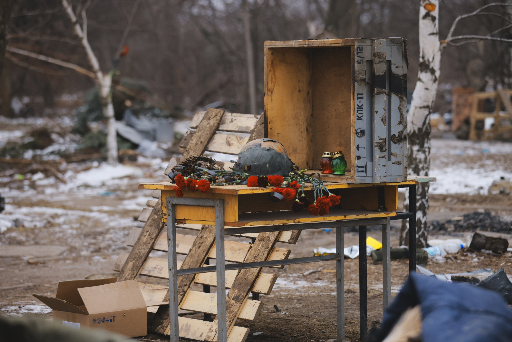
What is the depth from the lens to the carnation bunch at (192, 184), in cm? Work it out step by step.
Opposite edges: (174, 179), (210, 187)
Actual size across the line of sight ≈ 22.6 cm
Apparent size = √((210 − 174)² + (187 − 179)²) = 37 px
Focal length ≈ 1090 px
Depth = focal length × actual size ÷ apparent size = 1090 × 22.6 ÷ 37 = 665.8 cm
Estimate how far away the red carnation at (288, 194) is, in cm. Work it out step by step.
Opposite edges: (281, 193), (296, 193)
Actual size across the line of sight ≈ 9.2 cm
Apparent size = 296 − 281 = 15 px
Depth = focal length × actual size ÷ apparent size = 1090 × 9.2 ÷ 15 = 668.5 cm
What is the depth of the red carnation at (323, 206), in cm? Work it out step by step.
Opposite edges: (319, 197), (326, 214)
Actual size across the line of sight ≈ 11.3 cm
Apparent size = √((326 − 319)² + (214 − 197)²) = 18 px
Depth = focal length × actual size ÷ apparent size = 1090 × 11.3 ÷ 18 = 684.3 cm
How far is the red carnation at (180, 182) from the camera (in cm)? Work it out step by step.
Opposite edges: (176, 175), (185, 188)
Actual size across the line of sight ≈ 9.9 cm
Apparent size = √((185 − 176)² + (188 − 175)²) = 16 px
Depth = focal length × actual size ÷ apparent size = 1090 × 9.9 ÷ 16 = 674.4 cm
